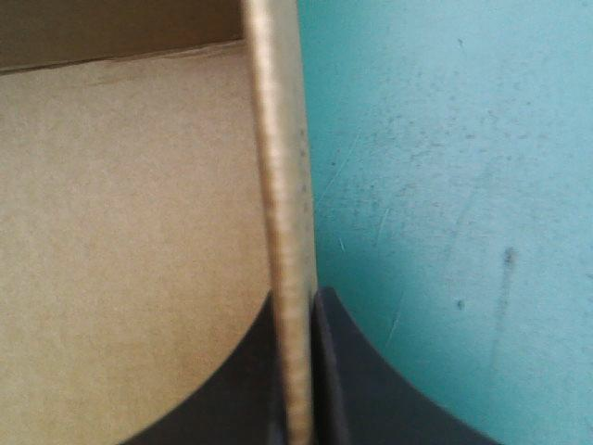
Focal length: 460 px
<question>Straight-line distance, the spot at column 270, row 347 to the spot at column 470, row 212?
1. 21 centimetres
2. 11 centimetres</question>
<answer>1</answer>
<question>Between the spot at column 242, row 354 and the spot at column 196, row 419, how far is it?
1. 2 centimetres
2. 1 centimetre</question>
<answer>1</answer>
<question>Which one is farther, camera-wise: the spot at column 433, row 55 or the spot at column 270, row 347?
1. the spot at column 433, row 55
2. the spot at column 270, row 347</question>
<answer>1</answer>
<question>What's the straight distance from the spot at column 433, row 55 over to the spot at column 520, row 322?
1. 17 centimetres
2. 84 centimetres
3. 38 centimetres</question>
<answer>1</answer>
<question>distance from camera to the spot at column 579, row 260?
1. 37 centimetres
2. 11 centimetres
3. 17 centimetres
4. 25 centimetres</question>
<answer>4</answer>
